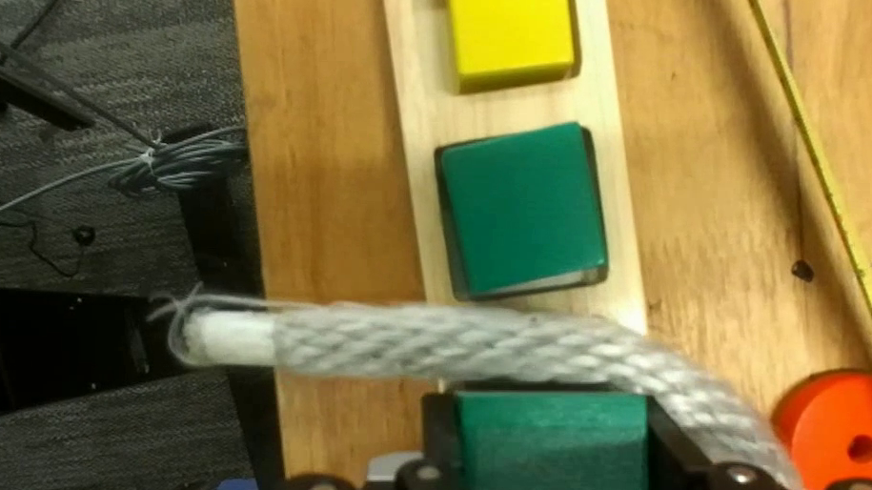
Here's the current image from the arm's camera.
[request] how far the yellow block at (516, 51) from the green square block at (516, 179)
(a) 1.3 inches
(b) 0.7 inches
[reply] a
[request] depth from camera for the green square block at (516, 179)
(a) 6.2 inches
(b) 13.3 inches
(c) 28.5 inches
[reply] a
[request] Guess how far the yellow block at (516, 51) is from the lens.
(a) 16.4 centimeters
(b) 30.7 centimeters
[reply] a
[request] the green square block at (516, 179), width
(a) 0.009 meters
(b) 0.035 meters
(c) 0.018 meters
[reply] b
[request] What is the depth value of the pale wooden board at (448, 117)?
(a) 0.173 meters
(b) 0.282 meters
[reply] a
